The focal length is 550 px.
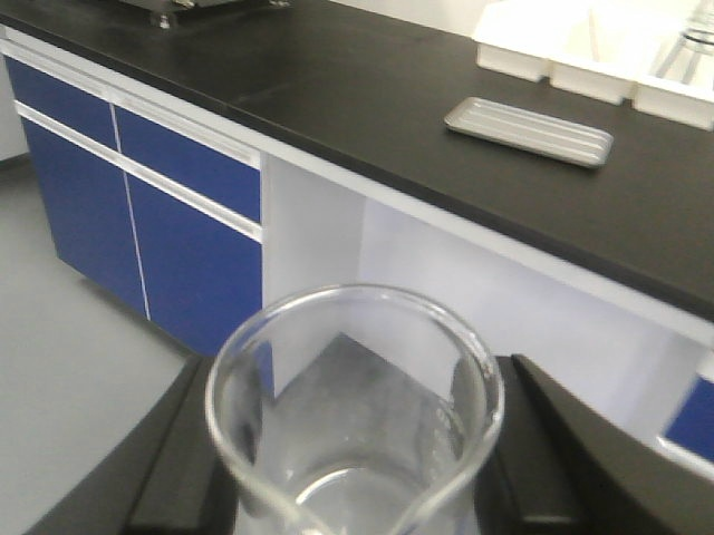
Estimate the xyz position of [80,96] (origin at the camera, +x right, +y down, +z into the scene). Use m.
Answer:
(-0.553, -0.308, 1.115)

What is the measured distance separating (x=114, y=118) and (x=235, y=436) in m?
1.11

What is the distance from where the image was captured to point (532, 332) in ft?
3.65

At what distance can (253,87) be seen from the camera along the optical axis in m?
0.93

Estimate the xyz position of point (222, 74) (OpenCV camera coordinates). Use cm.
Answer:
(-23.4, -30.7, 96.5)

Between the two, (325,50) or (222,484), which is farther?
(325,50)

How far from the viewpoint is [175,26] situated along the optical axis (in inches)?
45.65

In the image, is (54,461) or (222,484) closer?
(222,484)

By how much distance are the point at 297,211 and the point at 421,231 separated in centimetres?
29.9

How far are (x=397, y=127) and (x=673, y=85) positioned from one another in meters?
0.49

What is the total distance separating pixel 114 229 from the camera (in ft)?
4.19

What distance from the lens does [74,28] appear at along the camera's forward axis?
112.1cm

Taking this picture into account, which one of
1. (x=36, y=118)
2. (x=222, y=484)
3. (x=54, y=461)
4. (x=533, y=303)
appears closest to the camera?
(x=222, y=484)

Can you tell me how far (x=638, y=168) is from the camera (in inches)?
31.28

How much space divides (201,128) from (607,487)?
0.93 meters

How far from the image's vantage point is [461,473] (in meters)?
0.09

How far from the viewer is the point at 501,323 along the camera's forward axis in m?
1.15
